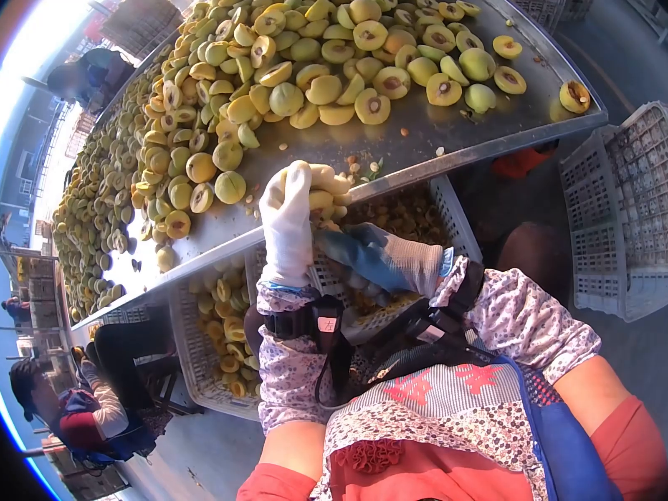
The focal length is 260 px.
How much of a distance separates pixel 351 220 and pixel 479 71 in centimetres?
47.9

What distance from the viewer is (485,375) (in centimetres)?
19.8

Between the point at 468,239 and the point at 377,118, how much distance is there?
10.96 inches

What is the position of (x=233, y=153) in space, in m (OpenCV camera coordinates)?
(-0.186, -0.174, 0.421)

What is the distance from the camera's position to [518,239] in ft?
0.891

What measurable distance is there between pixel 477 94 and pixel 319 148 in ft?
0.925

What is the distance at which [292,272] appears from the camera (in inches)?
11.26

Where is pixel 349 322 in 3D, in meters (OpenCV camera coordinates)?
(0.037, 0.178, 0.621)

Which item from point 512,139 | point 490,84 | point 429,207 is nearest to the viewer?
point 512,139

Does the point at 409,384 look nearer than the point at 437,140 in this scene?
Yes

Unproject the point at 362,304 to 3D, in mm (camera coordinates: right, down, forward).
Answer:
(77, 151, 703)

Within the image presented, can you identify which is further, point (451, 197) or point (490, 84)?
point (451, 197)

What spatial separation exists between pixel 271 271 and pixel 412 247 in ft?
0.522

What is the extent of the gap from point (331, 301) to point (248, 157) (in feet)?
1.092

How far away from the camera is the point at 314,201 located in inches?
11.14

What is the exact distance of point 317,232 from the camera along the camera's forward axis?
28.6 cm

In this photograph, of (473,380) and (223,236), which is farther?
(223,236)

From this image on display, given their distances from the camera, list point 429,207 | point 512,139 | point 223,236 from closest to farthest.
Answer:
point 512,139 → point 223,236 → point 429,207

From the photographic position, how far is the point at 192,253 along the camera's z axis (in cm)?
48.8

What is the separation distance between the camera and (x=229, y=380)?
65.3 cm

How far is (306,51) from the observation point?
0.361 meters

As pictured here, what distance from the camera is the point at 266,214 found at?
0.900 feet

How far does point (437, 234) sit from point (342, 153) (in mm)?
351
